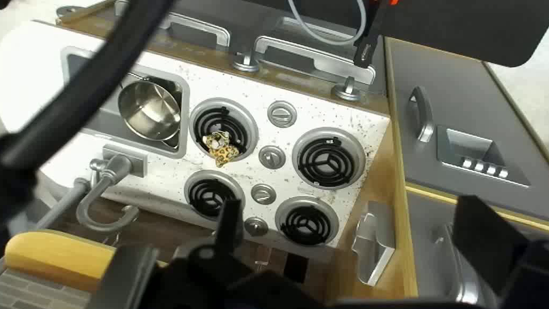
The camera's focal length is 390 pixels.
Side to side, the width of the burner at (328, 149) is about 128 millimeters.
